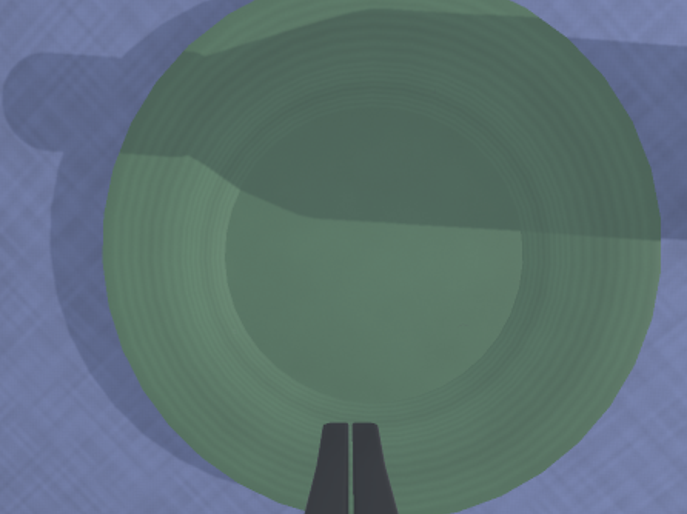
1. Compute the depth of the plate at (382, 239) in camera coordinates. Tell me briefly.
17.3 cm.
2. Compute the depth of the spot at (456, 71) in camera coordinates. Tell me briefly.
15.8 cm.
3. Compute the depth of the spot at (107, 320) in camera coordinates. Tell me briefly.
18.8 cm.
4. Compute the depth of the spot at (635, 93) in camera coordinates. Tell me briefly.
16.5 cm.
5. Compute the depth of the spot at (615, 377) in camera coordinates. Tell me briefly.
16.3 cm.
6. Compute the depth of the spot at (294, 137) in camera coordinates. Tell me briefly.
17.0 cm.
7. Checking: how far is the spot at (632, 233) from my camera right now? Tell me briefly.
15.8 cm, roughly.
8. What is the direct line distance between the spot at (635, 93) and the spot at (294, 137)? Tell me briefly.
Just about 11.9 cm.
